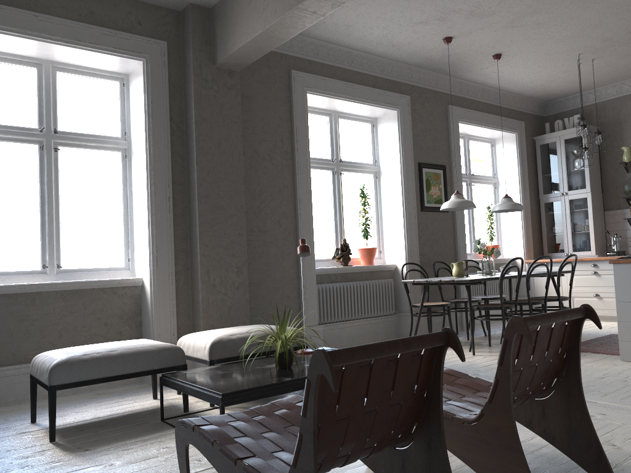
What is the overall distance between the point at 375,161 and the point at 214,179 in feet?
8.60

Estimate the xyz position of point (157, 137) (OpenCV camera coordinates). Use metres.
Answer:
(-1.57, -0.85, 4.72)

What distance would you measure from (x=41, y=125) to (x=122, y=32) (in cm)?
103

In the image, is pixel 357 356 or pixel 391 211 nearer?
pixel 357 356

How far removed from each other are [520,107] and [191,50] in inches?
213

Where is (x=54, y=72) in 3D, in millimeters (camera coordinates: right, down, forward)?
(-2413, -1388, 4629)

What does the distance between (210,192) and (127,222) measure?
0.83m

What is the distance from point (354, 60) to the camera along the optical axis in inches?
245

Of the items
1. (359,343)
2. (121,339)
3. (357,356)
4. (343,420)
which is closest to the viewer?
(357,356)

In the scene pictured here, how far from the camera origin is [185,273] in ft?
15.8

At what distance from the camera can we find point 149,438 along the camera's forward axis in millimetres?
3076

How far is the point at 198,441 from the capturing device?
6.28ft

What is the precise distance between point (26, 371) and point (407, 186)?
4.38m

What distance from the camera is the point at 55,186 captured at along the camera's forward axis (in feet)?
15.0

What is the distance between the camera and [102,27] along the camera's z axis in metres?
4.49

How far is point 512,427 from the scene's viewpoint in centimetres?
191

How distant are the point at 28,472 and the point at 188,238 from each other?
8.18 ft

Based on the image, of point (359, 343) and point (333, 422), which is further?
point (359, 343)

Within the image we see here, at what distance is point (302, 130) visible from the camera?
5.70 meters

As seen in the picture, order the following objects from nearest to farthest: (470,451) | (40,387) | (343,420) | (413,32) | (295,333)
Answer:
(343,420)
(470,451)
(295,333)
(40,387)
(413,32)

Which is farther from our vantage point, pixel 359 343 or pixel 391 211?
pixel 391 211

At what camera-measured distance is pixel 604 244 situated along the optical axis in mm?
7912

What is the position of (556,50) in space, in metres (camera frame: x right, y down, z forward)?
(2.53, -2.18, 6.37)
